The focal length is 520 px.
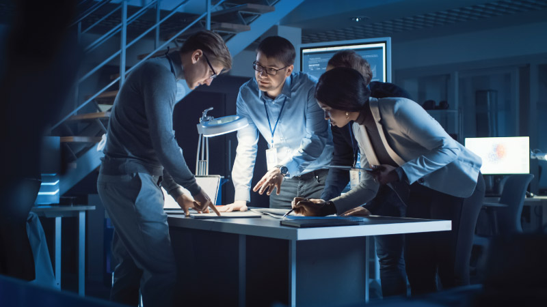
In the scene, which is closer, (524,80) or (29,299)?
(29,299)

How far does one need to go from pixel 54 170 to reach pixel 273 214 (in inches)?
34.9

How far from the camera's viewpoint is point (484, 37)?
291 inches

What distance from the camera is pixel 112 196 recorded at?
5.89ft

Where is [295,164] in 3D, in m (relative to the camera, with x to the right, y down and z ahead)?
(0.10, 0.05, 2.46)

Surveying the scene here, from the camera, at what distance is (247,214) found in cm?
207

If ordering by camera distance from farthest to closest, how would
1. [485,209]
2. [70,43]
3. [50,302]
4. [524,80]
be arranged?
1. [524,80]
2. [485,209]
3. [70,43]
4. [50,302]

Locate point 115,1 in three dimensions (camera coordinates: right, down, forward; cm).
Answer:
(-155, -151, 511)

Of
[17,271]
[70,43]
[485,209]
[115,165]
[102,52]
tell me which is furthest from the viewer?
[102,52]

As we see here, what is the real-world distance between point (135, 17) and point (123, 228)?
3454 mm

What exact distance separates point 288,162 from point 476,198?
88cm

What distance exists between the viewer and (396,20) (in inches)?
268

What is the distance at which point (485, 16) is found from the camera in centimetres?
667

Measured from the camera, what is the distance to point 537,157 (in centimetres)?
501

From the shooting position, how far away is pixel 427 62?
7.91 meters

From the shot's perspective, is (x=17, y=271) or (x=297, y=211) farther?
(x=17, y=271)

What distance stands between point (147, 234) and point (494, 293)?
1409mm

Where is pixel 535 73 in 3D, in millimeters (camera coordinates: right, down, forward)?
(3602, -1104, 7117)

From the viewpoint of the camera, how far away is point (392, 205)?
2326mm

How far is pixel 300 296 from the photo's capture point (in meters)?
1.71

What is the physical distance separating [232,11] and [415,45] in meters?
4.01

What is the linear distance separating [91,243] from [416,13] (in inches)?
178

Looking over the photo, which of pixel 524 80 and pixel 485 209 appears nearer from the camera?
pixel 485 209
